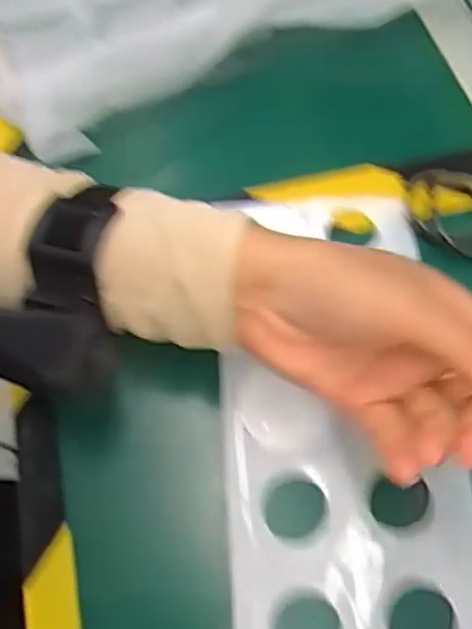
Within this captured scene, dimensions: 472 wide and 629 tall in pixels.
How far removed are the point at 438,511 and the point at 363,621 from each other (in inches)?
2.16

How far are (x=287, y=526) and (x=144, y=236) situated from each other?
141 mm

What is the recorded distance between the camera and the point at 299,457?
298mm

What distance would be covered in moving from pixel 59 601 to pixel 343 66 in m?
0.334

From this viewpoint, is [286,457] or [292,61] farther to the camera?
[292,61]

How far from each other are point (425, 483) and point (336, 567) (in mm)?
53

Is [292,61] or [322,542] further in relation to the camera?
[292,61]

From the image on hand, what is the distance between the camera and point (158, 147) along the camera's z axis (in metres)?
0.389

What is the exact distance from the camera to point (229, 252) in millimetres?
252

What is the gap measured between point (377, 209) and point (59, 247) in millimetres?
181

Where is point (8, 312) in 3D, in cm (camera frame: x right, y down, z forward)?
(-9.8, -0.3, 27.5)

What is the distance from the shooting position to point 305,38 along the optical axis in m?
0.381

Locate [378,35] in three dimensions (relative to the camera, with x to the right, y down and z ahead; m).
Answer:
(0.092, -0.181, 0.381)

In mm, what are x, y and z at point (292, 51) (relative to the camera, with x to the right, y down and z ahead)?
(37, -170, 382)

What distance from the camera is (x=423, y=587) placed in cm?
27.4

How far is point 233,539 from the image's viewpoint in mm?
286

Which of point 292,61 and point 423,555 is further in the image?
point 292,61

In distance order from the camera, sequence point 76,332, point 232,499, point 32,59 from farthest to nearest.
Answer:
point 32,59
point 232,499
point 76,332

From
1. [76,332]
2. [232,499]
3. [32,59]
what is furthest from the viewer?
[32,59]

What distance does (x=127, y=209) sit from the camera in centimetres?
27.3

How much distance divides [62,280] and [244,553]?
0.468ft

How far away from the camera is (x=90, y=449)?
0.333 metres

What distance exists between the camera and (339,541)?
0.283m
